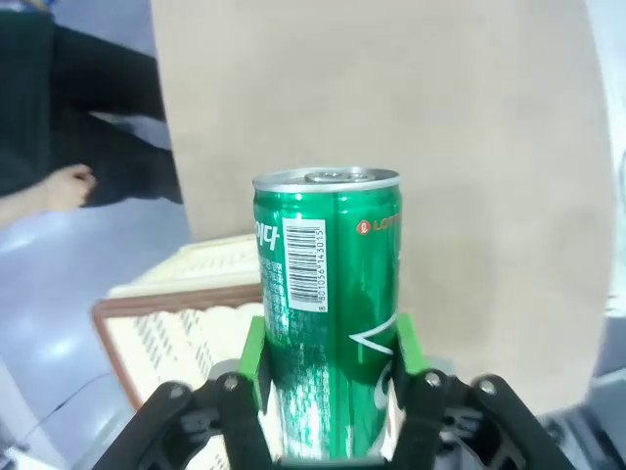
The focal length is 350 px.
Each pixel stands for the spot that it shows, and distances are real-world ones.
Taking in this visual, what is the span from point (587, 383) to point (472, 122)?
484mm

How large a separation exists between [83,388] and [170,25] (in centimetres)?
204.3

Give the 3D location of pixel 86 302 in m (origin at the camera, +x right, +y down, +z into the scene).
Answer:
(-1.158, 0.313, 1.555)

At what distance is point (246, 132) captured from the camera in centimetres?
41.7

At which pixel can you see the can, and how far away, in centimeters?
(328, 295), 10.8 centimeters

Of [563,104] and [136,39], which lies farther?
[136,39]

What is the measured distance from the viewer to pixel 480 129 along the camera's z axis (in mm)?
377

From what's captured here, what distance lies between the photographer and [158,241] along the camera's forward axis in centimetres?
141.1

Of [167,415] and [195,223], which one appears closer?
[167,415]

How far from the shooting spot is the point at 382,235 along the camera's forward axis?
10.8 centimetres

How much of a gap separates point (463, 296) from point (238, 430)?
0.41 meters

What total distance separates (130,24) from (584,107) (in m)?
1.60

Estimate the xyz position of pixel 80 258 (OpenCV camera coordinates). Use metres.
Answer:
(-1.133, 0.088, 1.487)

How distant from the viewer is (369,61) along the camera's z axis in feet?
1.23

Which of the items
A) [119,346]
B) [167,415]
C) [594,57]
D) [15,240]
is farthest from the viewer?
[15,240]

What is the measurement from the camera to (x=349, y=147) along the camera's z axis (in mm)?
406

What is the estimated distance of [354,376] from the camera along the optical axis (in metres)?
0.12

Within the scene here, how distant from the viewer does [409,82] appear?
375 mm
